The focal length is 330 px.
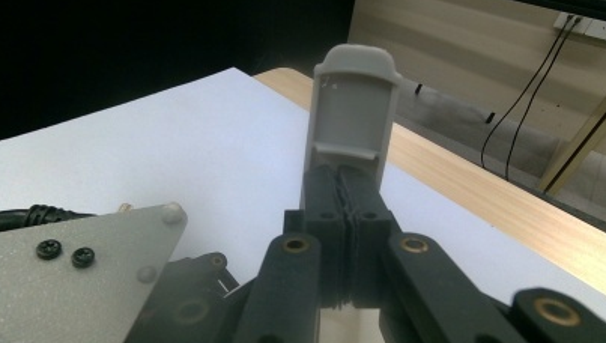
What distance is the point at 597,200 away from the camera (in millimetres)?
1306

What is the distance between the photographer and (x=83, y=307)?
70 mm

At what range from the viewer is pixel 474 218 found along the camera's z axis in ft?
0.960

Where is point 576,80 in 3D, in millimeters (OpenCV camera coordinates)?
(891, -297, 1052)

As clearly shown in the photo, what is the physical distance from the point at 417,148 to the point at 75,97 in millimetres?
647

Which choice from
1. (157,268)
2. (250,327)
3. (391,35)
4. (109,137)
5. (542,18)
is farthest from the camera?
(391,35)

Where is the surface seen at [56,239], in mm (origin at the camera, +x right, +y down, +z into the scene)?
(-58, 16, 77)

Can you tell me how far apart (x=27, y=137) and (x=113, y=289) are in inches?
14.77

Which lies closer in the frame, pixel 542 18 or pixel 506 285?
pixel 506 285

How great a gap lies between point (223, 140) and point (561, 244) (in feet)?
1.150

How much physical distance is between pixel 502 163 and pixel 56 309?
5.469 ft

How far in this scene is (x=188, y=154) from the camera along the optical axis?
34.0 cm

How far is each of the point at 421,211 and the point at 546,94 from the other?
115.0cm

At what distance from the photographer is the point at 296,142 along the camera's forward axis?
364mm

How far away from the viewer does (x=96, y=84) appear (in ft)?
2.173

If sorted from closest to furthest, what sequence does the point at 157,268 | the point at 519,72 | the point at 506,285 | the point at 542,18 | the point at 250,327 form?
the point at 250,327 → the point at 157,268 → the point at 506,285 → the point at 542,18 → the point at 519,72

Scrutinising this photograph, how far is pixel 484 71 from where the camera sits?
121.5 cm

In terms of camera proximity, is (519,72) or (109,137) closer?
(109,137)

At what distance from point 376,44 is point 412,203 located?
131.4 cm

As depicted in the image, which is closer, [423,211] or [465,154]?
[423,211]

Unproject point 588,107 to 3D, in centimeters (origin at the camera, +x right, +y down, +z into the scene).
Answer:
(94.6, -21.2, 107.0)

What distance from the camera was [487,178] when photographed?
367mm

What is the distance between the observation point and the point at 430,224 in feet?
0.936
